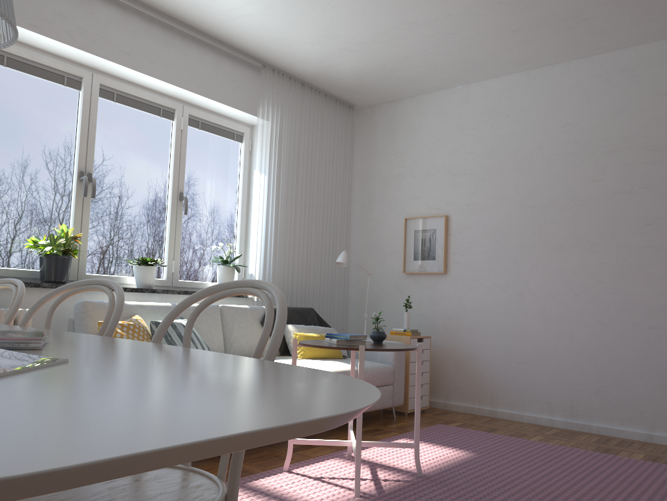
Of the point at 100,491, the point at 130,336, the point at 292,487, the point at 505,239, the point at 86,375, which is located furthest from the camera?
the point at 505,239

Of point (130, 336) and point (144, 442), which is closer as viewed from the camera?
point (144, 442)

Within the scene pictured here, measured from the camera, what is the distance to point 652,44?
4284 mm

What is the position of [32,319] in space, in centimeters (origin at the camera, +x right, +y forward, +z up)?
(-170, 325, -33)

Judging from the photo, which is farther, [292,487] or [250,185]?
[250,185]

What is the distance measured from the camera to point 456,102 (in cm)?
528

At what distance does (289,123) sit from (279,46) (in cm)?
72

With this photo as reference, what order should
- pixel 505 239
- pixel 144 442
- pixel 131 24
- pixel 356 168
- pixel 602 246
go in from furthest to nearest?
pixel 356 168, pixel 505 239, pixel 602 246, pixel 131 24, pixel 144 442

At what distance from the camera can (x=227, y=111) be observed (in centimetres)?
481

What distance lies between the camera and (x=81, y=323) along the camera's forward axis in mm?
3387

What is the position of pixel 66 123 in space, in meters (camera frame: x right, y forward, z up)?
(-1.81, 3.91, 0.92)

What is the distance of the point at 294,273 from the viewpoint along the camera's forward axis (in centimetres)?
517

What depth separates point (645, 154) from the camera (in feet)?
13.9

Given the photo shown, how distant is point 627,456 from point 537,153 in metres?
2.40

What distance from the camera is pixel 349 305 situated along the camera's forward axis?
585 centimetres

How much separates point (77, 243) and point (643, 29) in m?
4.23

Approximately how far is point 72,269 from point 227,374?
11.6 feet

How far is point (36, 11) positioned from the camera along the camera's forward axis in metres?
3.52

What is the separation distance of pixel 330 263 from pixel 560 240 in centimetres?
208

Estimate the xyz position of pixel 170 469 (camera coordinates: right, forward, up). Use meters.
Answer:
(-0.34, 1.22, -0.44)

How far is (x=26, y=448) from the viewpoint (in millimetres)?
356

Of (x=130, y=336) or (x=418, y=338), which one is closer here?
(x=130, y=336)

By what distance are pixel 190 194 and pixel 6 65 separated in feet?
5.11
